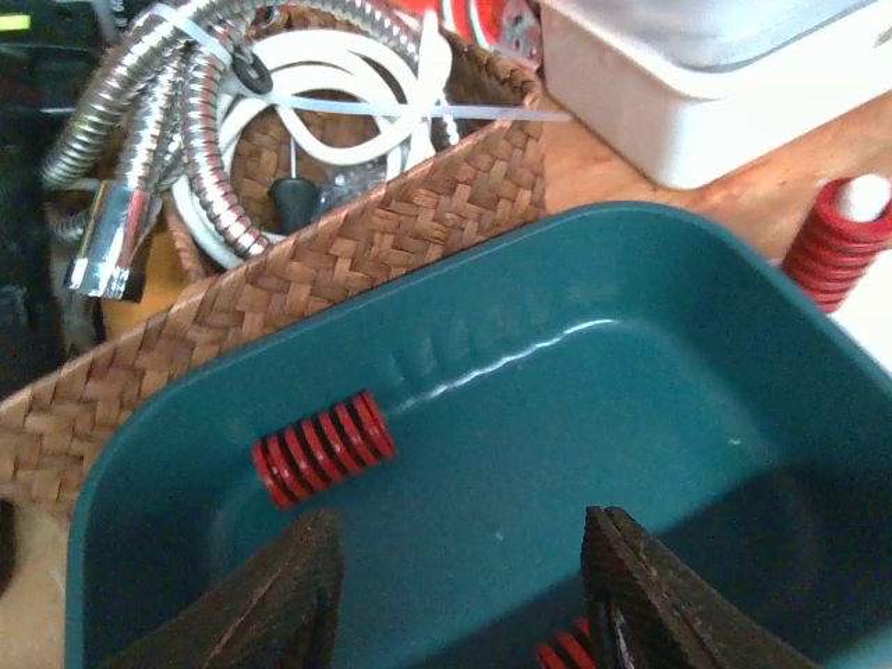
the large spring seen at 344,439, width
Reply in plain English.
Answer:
It measures about 28 mm.
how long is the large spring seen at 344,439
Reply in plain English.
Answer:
I make the large spring seen at 344,439 about 51 mm.
